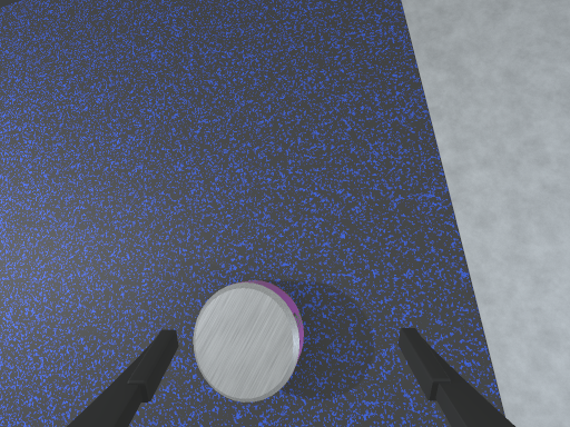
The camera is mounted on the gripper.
Question: Tell me the distance between the camera and the can at (248, 340). A rough figure will do. Tell me briefly.
Answer: About 0.19 m from the camera.

Question: Depth to the spot at pixel (475, 386), please. A rough figure will do. Tell me briefly.
Answer: Close to 0.19 m.

Question: Along the viewing direction, how far away is the spot at pixel (426, 23)? A rough figure will do. Tell me briefly.
Answer: Approximately 0.95 m.

Question: How far off is the spot at pixel (170, 52) from whoever took this picture? A rough figure will do. Tell me briefly.
Answer: Approximately 0.31 m.

Question: Seen from the camera, which is farther off, the spot at pixel (145, 338) or the spot at pixel (479, 220)? Tell me briefly.
Answer: The spot at pixel (479, 220) sits farther back.

Question: What distance separates the spot at pixel (479, 220) from the can at (248, 340)? A rough figure will do. Tell me briefly.
Answer: About 0.87 m.

Question: Say whether the spot at pixel (136, 274) is located less than 0.5 m from the camera that shot this.
Answer: Yes

